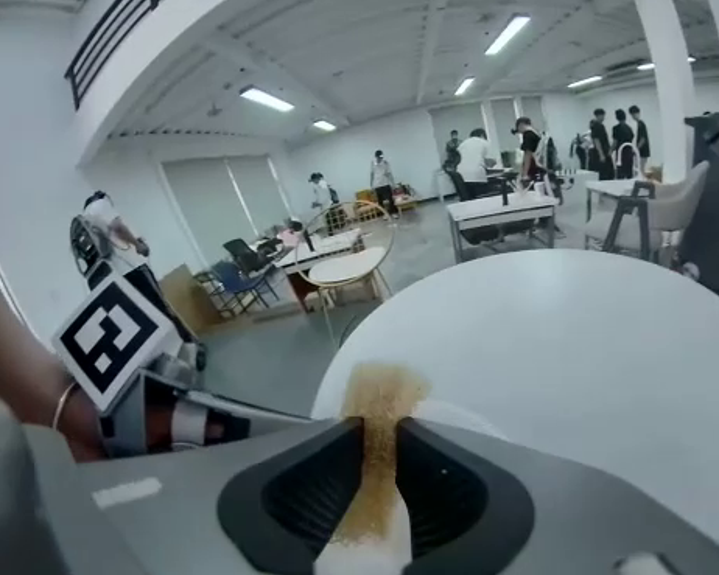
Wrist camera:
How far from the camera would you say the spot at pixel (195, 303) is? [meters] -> 2.78m
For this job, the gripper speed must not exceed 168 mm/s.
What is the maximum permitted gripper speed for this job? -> 168 mm/s
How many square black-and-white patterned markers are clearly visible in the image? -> One
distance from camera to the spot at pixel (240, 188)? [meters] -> 4.22m
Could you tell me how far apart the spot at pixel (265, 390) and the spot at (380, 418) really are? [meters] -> 1.65m
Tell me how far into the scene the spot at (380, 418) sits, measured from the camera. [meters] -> 0.10m
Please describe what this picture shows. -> A gripper holds a tan, rough-textured item with a pale lower end beside a white surface, while several people stand among tables and chairs in a bright room.
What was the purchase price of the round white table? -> The image does not show this.
